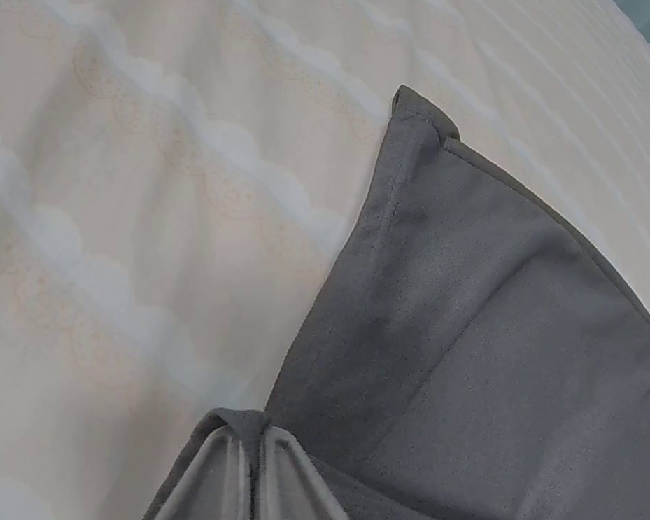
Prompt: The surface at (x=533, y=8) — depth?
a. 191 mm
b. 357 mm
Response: b

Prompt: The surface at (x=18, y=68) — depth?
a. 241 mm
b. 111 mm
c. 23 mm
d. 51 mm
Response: b

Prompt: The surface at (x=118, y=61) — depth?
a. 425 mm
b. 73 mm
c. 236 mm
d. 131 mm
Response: d

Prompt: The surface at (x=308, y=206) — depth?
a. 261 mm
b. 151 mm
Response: b

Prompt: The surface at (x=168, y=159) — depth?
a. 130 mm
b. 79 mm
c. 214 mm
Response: a

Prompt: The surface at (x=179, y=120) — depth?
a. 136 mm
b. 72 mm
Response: a

